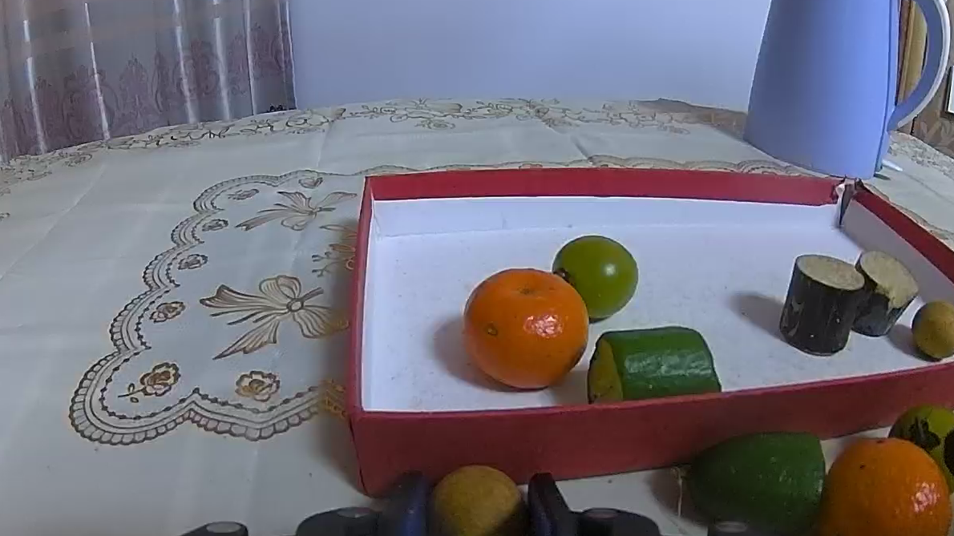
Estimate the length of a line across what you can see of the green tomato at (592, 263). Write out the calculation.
True span ≈ 3.4 cm
Opposite edges: (574, 240), (625, 304)
Apparent span = √((625 − 574)² + (304 − 240)²) = 82 px
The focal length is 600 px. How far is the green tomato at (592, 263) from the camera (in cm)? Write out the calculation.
Distance = focal length × true span / apparent span = 600 × 3.4 / 82 = 24.9 cm
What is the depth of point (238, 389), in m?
0.211
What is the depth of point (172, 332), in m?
0.242
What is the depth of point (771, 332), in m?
0.250
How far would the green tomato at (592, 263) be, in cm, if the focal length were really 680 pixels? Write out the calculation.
Distance = focal length × true span / apparent span = 680 × 3.4 / 82 = 28.2 cm
